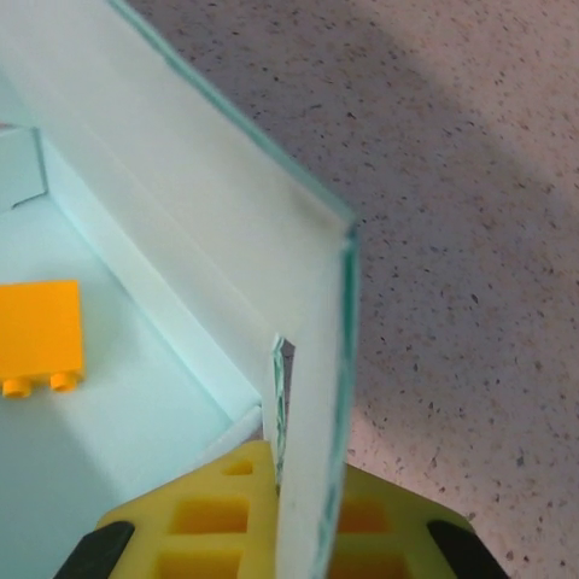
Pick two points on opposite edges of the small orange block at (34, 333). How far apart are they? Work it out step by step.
Real size ~ 3.9 cm
Opposite edges: (31, 282), (37, 382)
Apparent size = sqrt((37 - 31)**2 + (382 - 282)**2) = 100 px
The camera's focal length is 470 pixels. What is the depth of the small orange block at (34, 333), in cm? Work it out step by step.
Distance from the camera = focal length * real size / apparent size = 470 * 3.9 / 100 = 18.3 cm
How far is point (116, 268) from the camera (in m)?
0.207
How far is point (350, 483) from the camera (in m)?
0.073
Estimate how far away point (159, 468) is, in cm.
18.6
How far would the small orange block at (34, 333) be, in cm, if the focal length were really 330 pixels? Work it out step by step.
Distance from the camera = focal length * real size / apparent size = 330 * 3.9 / 100 = 12.9 cm
